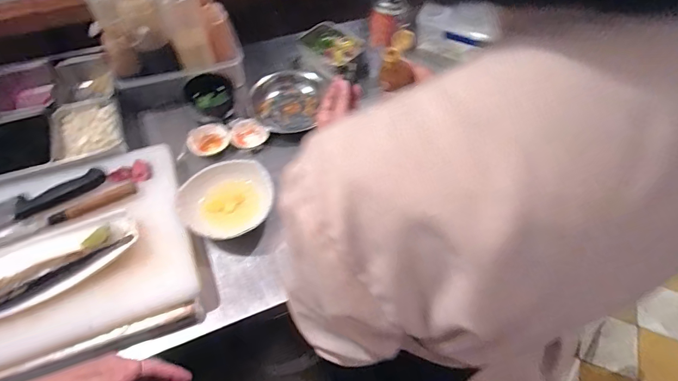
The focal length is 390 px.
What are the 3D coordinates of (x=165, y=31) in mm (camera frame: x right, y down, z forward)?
(-310, -283, 697)

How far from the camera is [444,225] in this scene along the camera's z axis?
18.5cm

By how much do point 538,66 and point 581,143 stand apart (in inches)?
1.58

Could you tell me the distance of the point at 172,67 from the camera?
74.3 cm

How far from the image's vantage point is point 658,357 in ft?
4.312

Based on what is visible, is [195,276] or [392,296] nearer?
[392,296]

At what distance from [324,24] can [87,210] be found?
23.70 inches

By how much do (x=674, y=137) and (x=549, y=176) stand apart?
0.202ft

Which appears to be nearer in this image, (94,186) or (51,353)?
(51,353)

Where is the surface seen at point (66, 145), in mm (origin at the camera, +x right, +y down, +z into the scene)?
(-480, -79, 690)

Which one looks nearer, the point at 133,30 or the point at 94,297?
the point at 94,297

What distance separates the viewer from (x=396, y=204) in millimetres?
186

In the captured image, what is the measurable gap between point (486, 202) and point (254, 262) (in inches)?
20.12

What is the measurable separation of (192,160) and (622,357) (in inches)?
57.37

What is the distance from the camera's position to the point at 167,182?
2.124 ft

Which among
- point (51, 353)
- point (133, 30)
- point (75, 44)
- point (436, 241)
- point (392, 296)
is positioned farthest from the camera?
point (75, 44)

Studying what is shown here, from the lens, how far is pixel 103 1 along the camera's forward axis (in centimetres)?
67.8

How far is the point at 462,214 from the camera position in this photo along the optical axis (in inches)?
7.13

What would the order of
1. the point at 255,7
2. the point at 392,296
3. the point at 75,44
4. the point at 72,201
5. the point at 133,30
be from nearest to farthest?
the point at 392,296 → the point at 72,201 → the point at 133,30 → the point at 75,44 → the point at 255,7

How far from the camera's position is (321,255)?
213 mm

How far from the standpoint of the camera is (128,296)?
0.561 metres

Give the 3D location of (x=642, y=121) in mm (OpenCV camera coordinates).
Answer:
(136, -31, 172)

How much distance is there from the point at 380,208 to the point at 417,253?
0.031m
